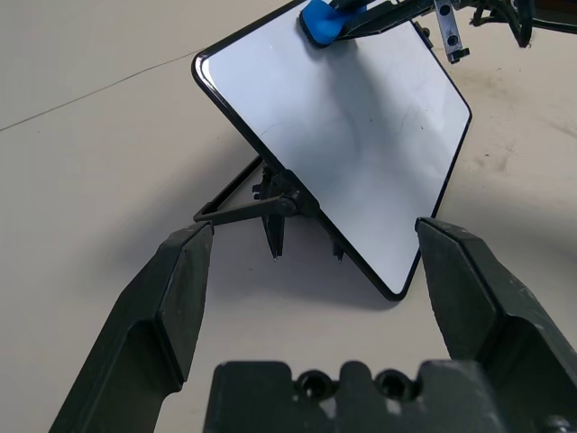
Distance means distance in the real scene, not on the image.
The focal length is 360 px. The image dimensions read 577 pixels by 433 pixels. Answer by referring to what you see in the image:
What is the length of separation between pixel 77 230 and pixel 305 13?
23.5 centimetres

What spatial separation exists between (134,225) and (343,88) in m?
0.192

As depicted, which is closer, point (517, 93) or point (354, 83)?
point (354, 83)

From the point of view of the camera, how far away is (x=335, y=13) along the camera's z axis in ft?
0.852

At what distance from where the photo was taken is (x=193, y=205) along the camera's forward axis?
297 millimetres

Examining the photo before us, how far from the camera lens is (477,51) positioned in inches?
21.66

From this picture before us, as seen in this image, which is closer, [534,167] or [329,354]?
[329,354]

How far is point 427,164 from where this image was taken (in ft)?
1.040

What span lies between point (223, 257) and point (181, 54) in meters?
0.370

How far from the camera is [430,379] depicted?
0.056 m

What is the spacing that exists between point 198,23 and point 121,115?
0.953 ft

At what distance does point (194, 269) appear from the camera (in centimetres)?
10.2

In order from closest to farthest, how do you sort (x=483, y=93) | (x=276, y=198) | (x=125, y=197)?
(x=276, y=198)
(x=125, y=197)
(x=483, y=93)

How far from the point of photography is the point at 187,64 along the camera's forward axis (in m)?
0.480

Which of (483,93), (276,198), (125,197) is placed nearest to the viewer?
(276,198)

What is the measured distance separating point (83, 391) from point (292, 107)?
0.659 ft

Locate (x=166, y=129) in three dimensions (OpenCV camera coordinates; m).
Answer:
(-0.129, -0.092, 0.372)

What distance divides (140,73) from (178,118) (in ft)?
0.410

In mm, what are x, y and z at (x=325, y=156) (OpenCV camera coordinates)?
(23, -41, 237)

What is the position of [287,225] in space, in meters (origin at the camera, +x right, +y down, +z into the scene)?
(-0.002, 0.006, 0.284)

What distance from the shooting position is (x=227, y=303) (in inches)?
9.24

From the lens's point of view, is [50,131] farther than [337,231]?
Yes

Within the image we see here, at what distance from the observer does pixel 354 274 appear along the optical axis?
0.832ft
